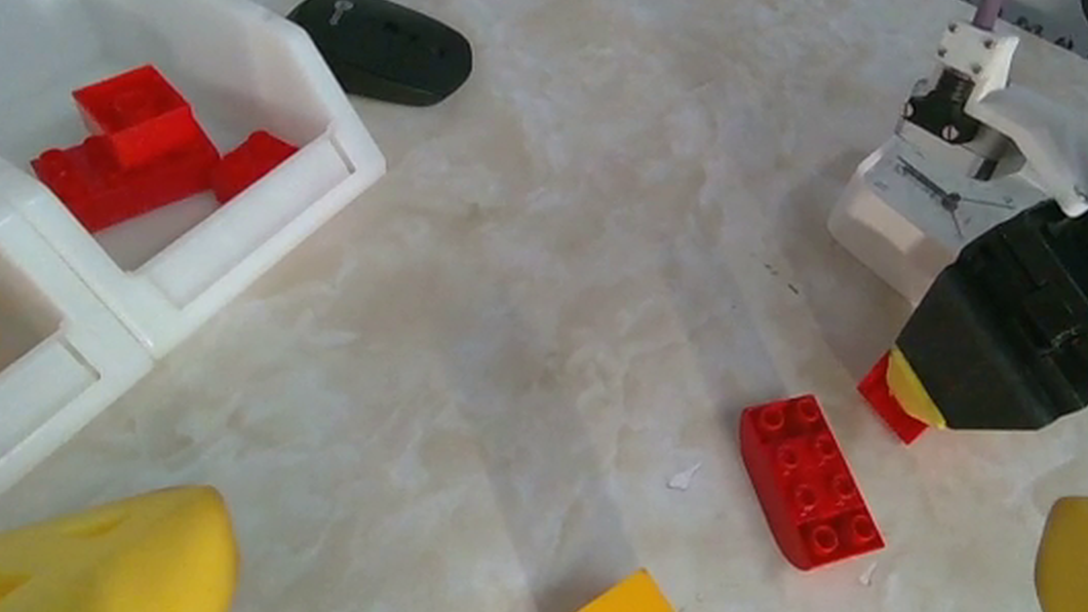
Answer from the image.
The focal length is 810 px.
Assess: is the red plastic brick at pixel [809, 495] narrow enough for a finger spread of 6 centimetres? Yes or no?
Yes.
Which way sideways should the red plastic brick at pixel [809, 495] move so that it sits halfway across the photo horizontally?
Left.
